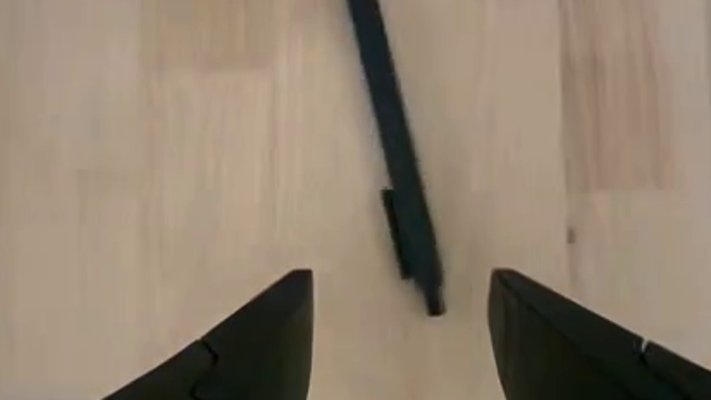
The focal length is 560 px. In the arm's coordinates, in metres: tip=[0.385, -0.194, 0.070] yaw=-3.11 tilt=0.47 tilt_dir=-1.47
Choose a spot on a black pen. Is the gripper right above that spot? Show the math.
Black pen: pixel (403, 197)
Where the gripper would land: (378, 289)
Offset right in the image ≈ 0.008 m
Offset up in the image ≈ 0.029 m
Image right, in the arm's axes = (cos(yaw), sin(yaw)) = (cos(-3.11), sin(-3.11)) = (-1.000, -0.032)
Image up, in the arm's axes = (-sin(yaw), cos(yaw)) = (0.032, -1.000)
Move = offset right · image right + offset up · image up = 0.008 · (-1.000, -0.032) + 0.029 · (0.032, -1.000) = (-0.007, -0.029) m
Target = tip + move = (0.385, -0.194) + (-0.007, -0.029) = (0.378, -0.223) m
Distance to move = √((-0.007)² + (-0.029)²) = 0.030 m
Lined up (within 0.02 m)? 0.030 ≥ 0.02, so no
